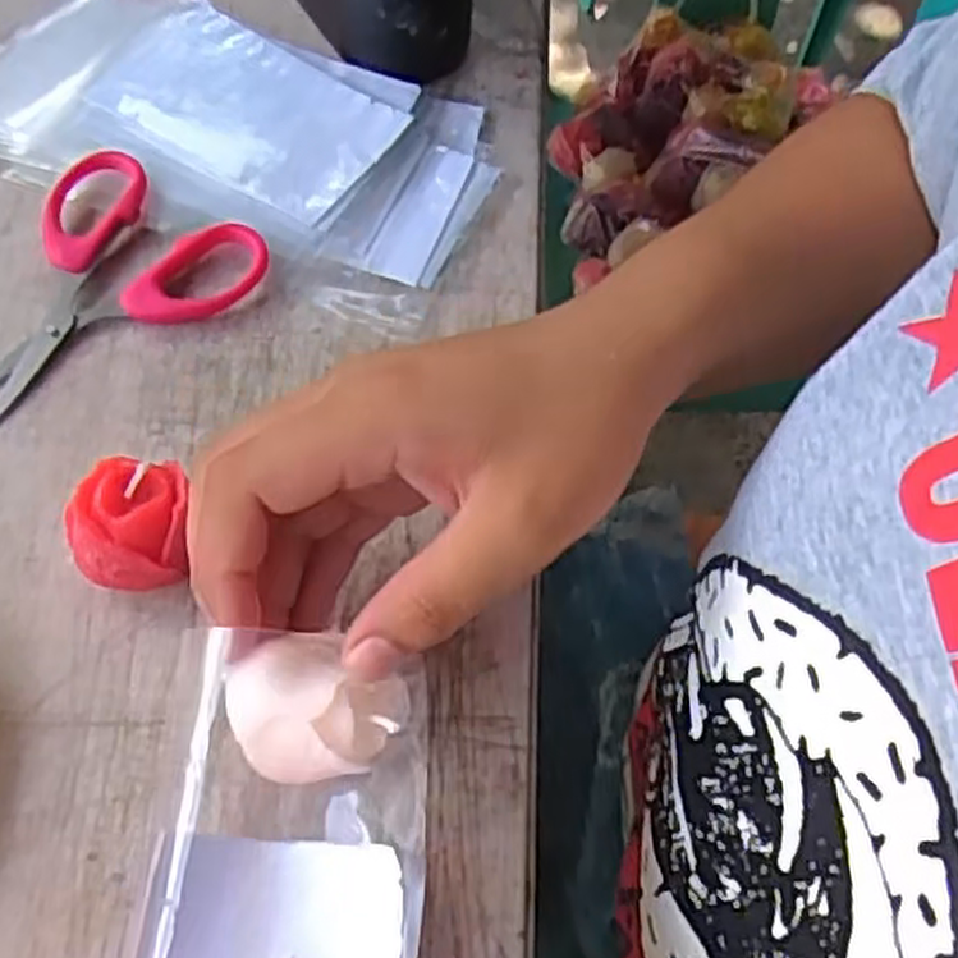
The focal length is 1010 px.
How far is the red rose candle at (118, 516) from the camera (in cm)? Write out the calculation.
Endpoints: (124, 456), (124, 592)
Physical span ≈ 3.9 cm
Span in pixels = 592 - 456 = 136 px
Distance from the camera = focal length × physical span / span in pixels = 1010 × 3.9 / 136 = 29.0 cm
